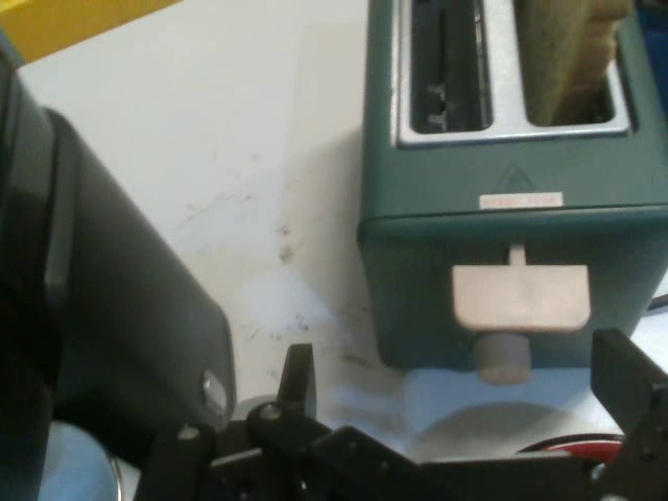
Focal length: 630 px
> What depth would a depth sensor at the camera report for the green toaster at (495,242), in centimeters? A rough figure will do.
25 centimeters
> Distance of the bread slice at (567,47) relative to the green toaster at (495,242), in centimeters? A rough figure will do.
11 centimeters
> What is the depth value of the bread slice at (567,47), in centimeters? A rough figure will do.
29 centimeters
